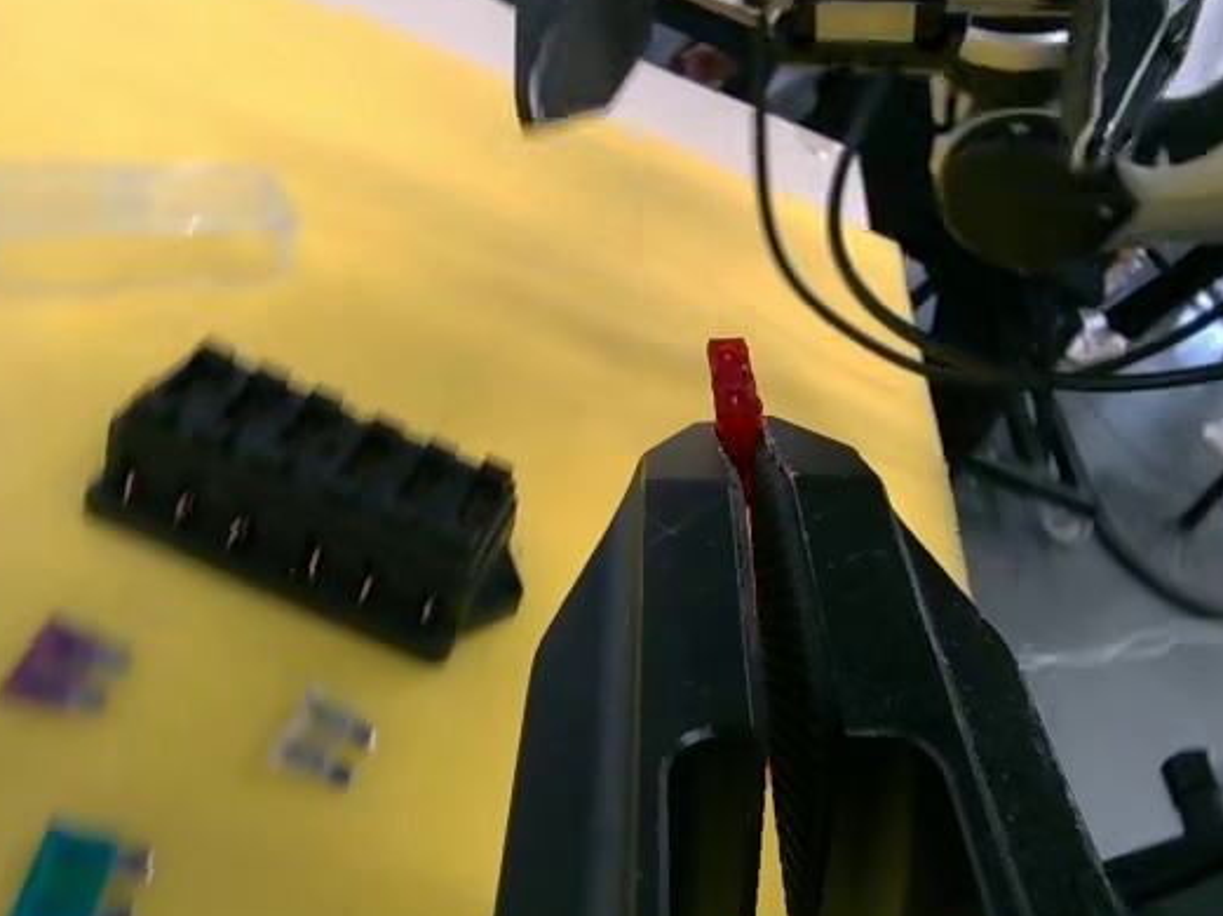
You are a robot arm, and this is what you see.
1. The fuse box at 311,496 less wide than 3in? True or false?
True.
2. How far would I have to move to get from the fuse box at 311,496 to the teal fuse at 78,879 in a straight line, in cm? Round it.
9cm.
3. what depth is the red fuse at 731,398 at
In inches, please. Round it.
4in.
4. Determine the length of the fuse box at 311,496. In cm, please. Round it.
11cm.
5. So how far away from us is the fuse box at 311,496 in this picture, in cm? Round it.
22cm.
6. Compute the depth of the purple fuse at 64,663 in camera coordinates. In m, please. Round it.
0.19m.
